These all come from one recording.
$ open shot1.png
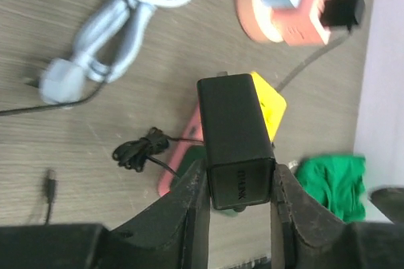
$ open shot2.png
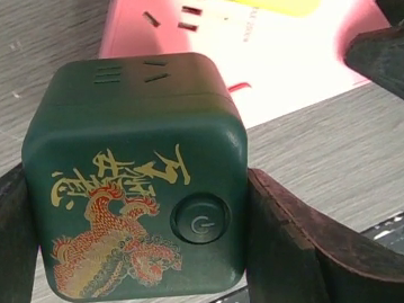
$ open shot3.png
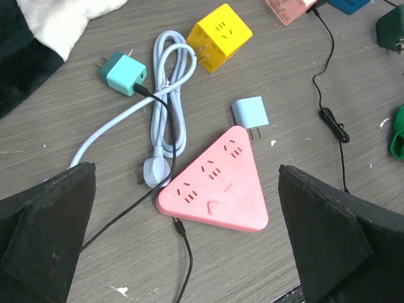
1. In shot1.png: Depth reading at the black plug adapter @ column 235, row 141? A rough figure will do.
Depth: 0.13 metres.
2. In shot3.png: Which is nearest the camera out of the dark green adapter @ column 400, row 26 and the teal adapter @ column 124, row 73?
the teal adapter
